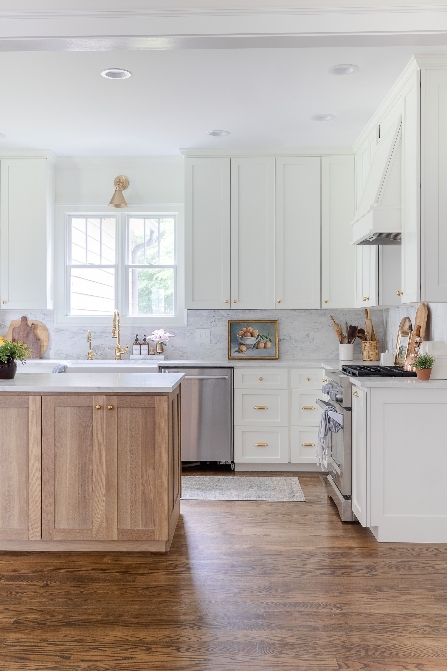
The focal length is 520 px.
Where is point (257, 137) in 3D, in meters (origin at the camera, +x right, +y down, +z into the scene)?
(0.29, -1.68, 4.37)

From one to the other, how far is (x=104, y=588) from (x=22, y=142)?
3.84 metres

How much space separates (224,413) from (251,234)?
1.61 m

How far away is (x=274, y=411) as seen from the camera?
4453 millimetres

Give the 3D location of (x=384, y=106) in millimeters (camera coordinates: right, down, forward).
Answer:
(1133, -1610, 3631)

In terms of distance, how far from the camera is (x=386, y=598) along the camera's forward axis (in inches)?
92.0

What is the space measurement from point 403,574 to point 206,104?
3.24 m

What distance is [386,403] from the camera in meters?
2.96

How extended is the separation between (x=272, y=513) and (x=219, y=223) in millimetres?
2545

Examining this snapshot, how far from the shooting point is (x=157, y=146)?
4.70 m

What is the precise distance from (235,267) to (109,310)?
1410 millimetres

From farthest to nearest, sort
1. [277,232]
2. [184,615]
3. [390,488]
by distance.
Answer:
[277,232] > [390,488] > [184,615]

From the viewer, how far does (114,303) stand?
5180 mm

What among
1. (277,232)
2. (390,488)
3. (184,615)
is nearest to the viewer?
(184,615)

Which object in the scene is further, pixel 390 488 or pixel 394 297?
pixel 394 297

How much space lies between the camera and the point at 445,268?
9.77 ft

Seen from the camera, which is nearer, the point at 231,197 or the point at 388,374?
the point at 388,374

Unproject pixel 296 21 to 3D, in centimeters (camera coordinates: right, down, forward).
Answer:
(34, -148, 242)

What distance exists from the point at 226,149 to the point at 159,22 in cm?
223

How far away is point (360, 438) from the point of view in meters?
3.09

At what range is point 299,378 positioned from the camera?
4449 millimetres

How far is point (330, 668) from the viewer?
1850 millimetres
